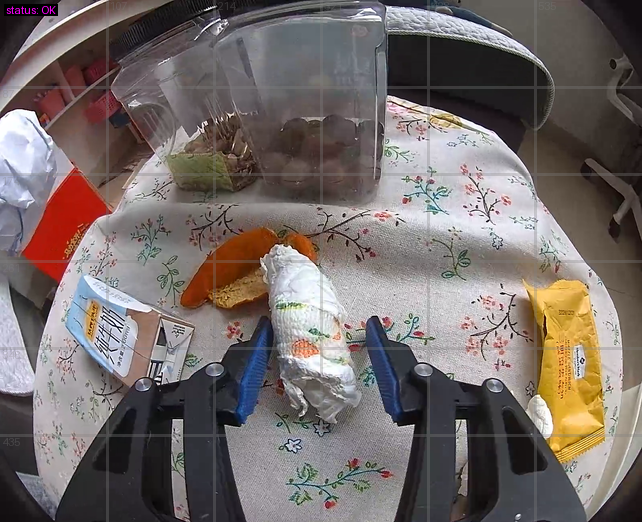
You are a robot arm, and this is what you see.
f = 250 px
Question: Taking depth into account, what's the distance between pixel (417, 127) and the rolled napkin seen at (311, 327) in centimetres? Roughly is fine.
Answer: 21

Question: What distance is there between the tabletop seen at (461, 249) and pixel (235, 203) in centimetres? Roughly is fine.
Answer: 15

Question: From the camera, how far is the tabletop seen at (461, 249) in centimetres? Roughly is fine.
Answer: 13

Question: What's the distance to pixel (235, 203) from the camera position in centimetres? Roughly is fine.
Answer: 16

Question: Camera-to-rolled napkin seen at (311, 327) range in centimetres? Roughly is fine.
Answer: 10

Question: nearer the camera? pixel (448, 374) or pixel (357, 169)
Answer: pixel (448, 374)

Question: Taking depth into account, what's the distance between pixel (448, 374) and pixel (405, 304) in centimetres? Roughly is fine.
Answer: 5

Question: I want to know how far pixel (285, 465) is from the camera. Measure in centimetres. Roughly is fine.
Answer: 9

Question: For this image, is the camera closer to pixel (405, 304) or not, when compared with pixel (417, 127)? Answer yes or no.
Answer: Yes.

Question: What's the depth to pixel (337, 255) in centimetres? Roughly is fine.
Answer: 15

